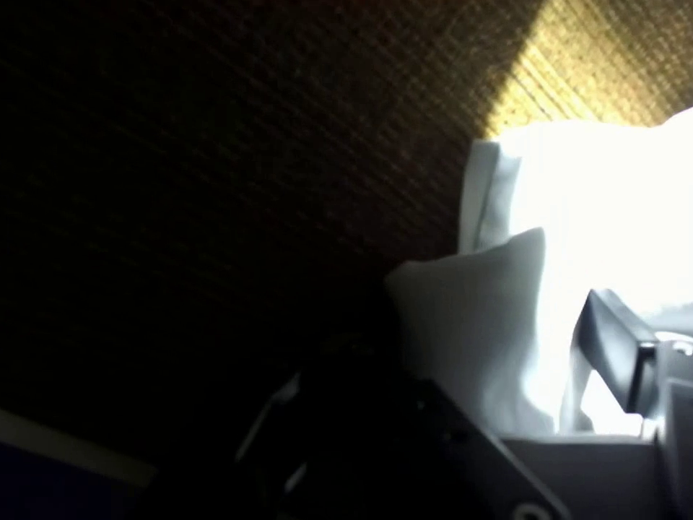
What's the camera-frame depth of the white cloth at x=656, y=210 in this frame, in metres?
about 0.155 metres
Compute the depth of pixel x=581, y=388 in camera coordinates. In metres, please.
about 0.154 metres
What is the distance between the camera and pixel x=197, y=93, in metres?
about 0.117 metres
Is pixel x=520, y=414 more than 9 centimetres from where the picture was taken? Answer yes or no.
yes
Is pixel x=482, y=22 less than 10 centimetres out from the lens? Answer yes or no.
no
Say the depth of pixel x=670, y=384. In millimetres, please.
about 97 millimetres
